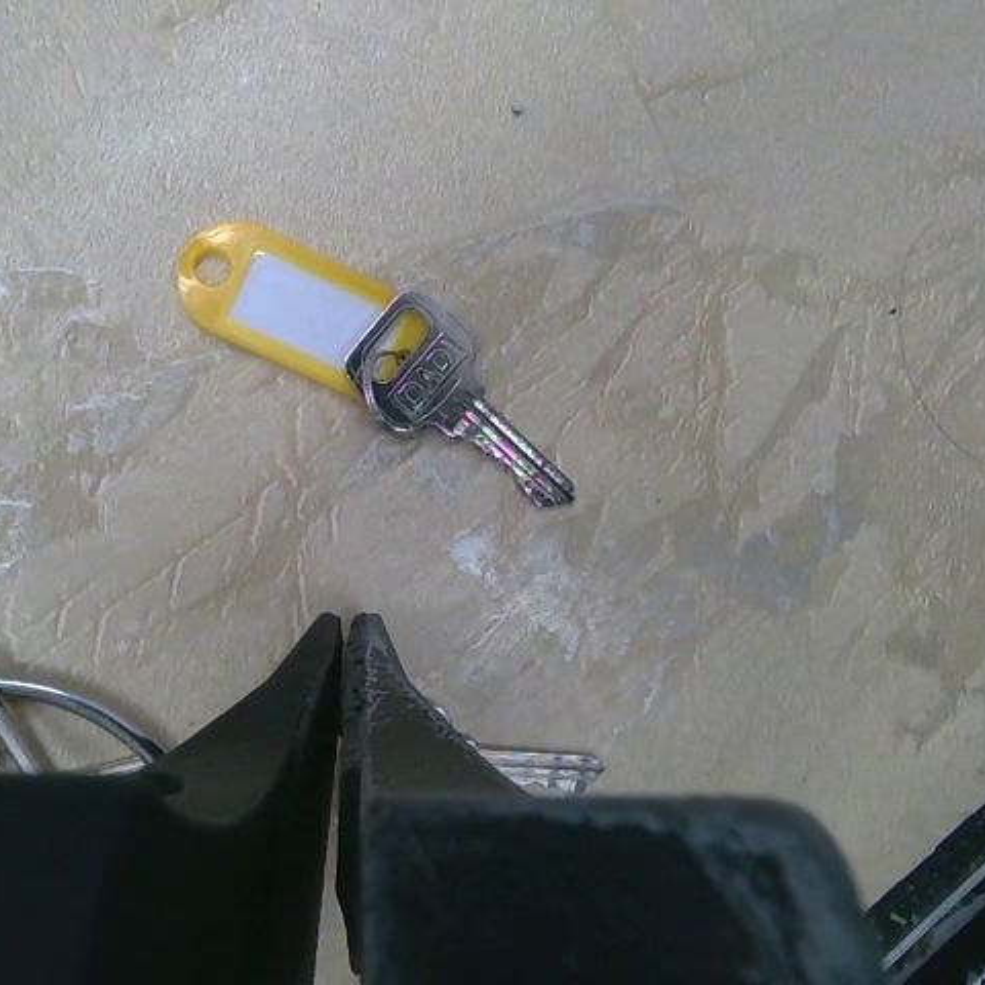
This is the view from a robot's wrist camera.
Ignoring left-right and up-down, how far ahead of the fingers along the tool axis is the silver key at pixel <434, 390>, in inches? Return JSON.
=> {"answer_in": 1.4}
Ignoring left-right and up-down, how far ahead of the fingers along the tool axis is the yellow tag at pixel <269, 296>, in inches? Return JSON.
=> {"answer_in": 1.8}
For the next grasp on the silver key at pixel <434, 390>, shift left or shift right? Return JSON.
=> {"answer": "right"}
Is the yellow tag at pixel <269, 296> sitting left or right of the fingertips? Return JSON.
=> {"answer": "left"}
